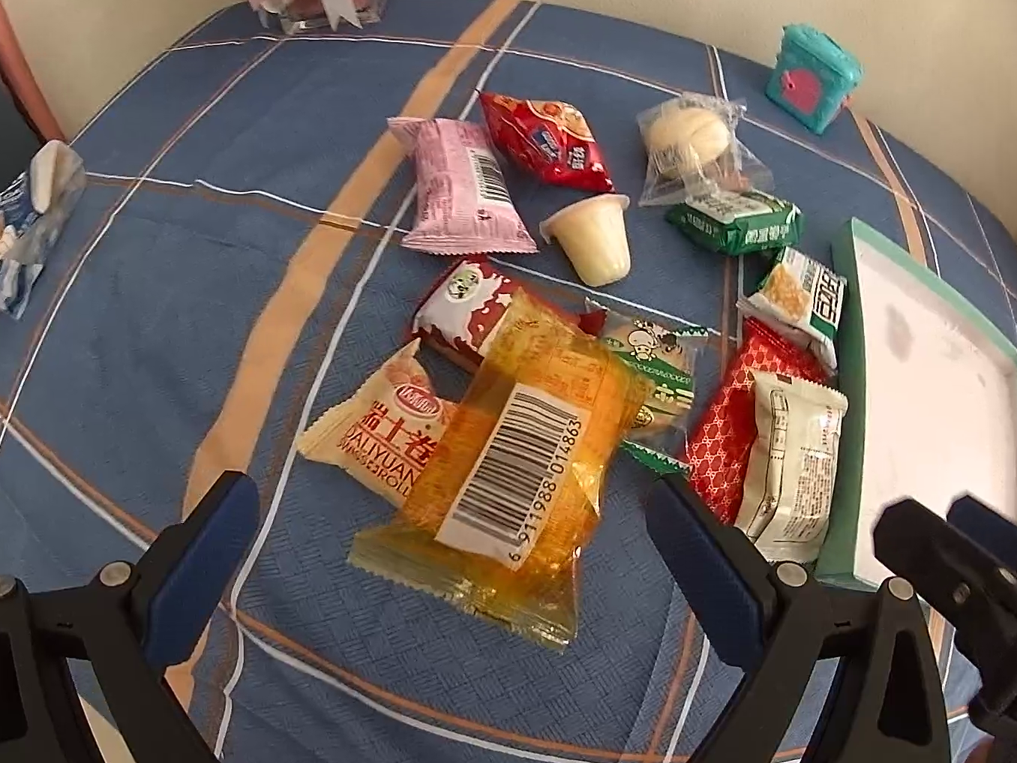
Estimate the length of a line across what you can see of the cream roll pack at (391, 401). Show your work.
Physical span ≈ 5.2 cm
Edges: (348, 474), (417, 358)
Apparent span = √((417 - 348)² + (474 - 358)²) = 135 px
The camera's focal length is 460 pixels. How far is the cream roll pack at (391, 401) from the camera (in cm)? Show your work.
Depth = focal length · physical span / apparent span = 460 · 5.2 / 135 = 17.7 cm
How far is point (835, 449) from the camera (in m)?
0.157
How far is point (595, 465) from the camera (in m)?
0.125
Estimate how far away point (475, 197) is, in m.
0.216
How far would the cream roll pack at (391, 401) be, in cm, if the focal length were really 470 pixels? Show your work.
Depth = focal length · physical span / apparent span = 470 · 5.2 / 135 = 18.1 cm
